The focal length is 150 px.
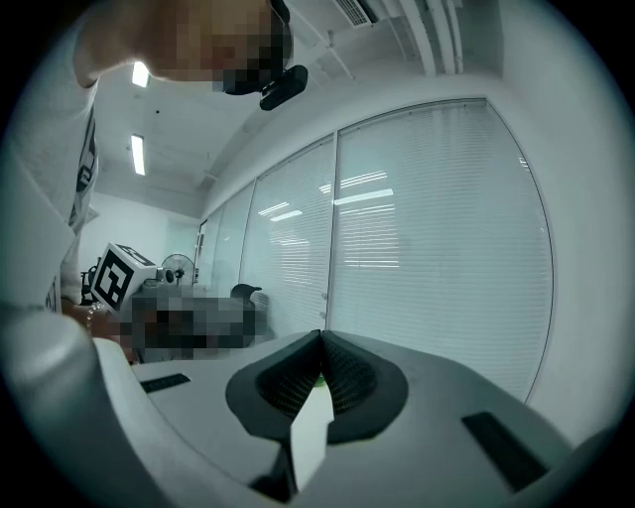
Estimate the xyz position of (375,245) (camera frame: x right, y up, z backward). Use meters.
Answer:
(0.294, 0.066, -0.754)

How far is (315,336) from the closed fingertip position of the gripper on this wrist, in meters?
0.01

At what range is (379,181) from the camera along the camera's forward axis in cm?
77.8

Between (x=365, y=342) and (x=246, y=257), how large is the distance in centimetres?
168.7

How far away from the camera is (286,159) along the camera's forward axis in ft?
4.43

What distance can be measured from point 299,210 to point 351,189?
1.478ft

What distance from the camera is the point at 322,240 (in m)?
0.96

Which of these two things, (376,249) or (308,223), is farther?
(308,223)

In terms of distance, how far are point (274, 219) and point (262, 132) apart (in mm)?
1853

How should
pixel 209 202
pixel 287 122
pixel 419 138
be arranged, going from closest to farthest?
pixel 419 138 < pixel 287 122 < pixel 209 202

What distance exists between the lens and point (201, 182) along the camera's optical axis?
316.5cm

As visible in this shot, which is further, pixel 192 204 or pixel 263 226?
pixel 192 204

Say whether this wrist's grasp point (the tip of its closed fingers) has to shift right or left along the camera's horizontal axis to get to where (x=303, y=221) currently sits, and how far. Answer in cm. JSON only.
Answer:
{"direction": "left", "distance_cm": 11.6}

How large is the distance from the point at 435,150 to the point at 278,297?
4.752ft

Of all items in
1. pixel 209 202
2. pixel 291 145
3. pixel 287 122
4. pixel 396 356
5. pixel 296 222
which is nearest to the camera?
pixel 396 356

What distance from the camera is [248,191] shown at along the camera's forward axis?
177.8 centimetres

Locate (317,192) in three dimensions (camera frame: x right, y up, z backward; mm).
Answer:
(-19, 484, -1054)

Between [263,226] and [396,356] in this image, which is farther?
[263,226]

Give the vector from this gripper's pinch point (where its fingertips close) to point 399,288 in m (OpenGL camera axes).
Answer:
(0.388, -0.091, -0.549)

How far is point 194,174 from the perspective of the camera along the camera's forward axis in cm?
279.2

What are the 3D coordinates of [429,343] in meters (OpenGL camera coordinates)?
(0.496, -0.388, -0.530)

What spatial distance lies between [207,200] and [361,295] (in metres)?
4.45

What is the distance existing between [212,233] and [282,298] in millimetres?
2417

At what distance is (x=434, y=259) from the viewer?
0.58 meters

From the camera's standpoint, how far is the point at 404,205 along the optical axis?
68.6cm

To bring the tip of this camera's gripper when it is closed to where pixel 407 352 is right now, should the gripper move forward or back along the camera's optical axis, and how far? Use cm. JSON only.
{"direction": "back", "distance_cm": 4.1}

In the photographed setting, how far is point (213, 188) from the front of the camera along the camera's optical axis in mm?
3162
